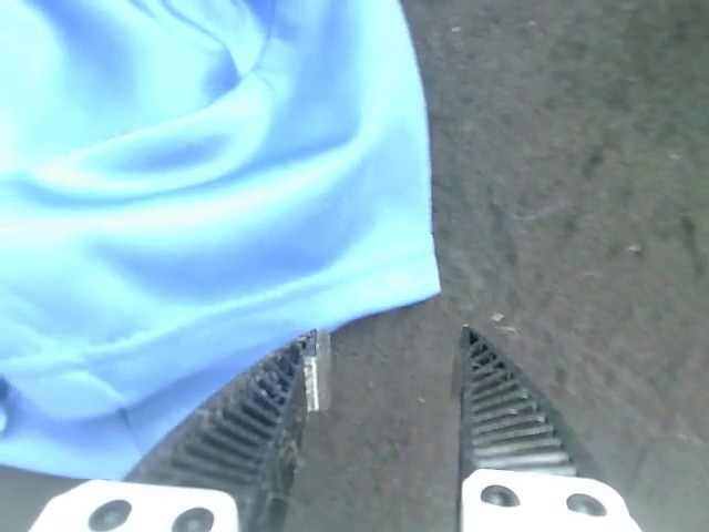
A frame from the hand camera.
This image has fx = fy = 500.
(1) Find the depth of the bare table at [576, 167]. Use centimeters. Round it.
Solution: 16
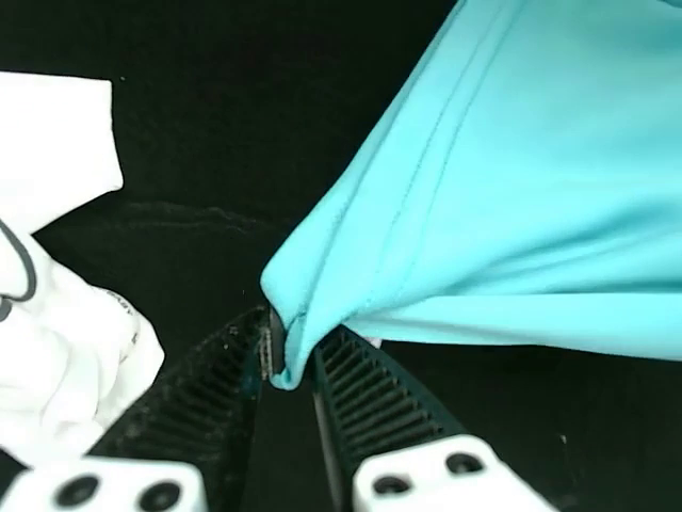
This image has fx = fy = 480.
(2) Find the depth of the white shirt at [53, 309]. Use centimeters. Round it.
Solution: 19
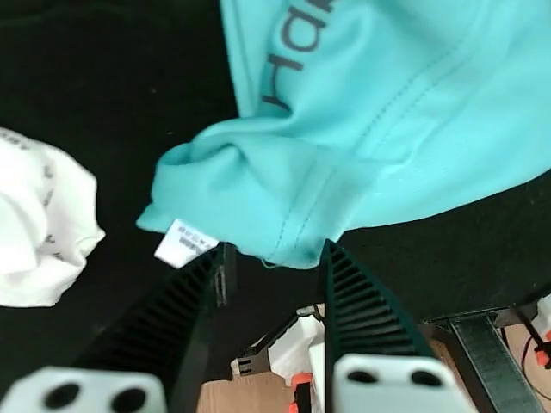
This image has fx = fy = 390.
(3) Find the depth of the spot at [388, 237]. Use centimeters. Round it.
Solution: 21
